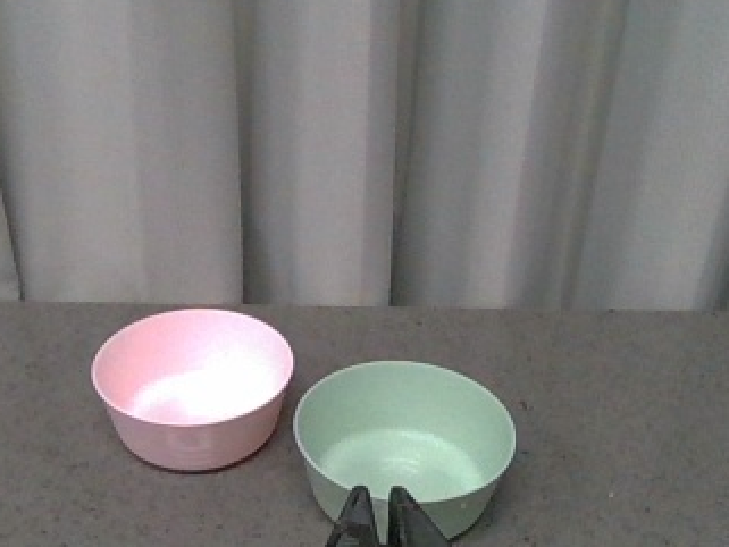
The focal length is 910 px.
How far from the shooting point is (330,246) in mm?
677

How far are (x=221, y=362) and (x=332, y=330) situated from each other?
106 millimetres

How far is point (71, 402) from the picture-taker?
0.565 m

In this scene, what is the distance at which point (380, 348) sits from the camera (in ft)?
2.115

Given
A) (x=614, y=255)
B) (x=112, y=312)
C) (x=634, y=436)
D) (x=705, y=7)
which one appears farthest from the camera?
(x=614, y=255)

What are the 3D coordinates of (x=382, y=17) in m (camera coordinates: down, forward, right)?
(-0.163, 0.585, 0.010)

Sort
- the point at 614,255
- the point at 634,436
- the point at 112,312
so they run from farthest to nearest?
the point at 614,255, the point at 112,312, the point at 634,436

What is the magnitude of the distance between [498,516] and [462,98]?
29.7 centimetres

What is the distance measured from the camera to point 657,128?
66.9 cm

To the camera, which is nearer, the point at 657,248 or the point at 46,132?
the point at 46,132

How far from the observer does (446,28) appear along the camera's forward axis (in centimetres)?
62.9

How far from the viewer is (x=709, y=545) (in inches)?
19.20

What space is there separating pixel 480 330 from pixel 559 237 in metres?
0.106

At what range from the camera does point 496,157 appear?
25.89 inches

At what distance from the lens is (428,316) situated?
68.7cm

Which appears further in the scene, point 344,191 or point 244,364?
point 344,191

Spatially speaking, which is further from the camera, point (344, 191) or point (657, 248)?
point (657, 248)

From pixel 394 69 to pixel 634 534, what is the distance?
1.066 feet

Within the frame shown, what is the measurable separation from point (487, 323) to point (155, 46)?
310mm

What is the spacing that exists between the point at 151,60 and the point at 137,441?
0.244m

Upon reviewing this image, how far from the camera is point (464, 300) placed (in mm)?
723

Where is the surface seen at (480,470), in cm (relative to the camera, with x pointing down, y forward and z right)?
(11.0, 50.6, 6.3)

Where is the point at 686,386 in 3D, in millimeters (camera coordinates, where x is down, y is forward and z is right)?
(76, 620, 213)
